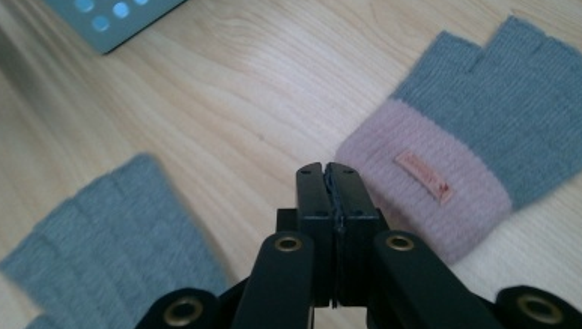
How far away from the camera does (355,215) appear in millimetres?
76

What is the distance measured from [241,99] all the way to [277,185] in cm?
6.0

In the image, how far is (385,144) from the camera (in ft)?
0.550

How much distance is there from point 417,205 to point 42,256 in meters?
0.190

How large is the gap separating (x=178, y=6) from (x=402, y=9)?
156 millimetres

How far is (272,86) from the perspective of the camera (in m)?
0.206

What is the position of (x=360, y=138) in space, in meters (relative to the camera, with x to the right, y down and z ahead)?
(0.037, -0.014, 0.175)

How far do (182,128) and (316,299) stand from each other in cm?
15.1

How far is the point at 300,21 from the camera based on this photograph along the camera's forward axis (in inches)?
8.74

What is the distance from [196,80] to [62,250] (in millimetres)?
121

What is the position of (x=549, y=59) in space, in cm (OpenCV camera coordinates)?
(16.1, -6.6, 19.9)

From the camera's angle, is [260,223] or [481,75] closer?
[260,223]

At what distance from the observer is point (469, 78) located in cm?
19.7

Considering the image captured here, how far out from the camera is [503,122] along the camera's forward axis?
0.183 meters

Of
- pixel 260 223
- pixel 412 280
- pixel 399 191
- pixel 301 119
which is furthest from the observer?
pixel 301 119

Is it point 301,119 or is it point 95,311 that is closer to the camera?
point 95,311

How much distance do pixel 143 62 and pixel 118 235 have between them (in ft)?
0.378

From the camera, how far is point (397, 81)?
0.201 meters

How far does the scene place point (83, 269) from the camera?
6.53 inches

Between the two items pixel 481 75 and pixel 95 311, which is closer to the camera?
pixel 95 311

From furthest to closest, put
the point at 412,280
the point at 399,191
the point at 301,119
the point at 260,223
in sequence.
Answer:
the point at 301,119 → the point at 260,223 → the point at 399,191 → the point at 412,280

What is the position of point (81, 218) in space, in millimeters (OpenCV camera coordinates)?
(-111, 29, 175)

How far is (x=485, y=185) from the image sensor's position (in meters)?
0.160
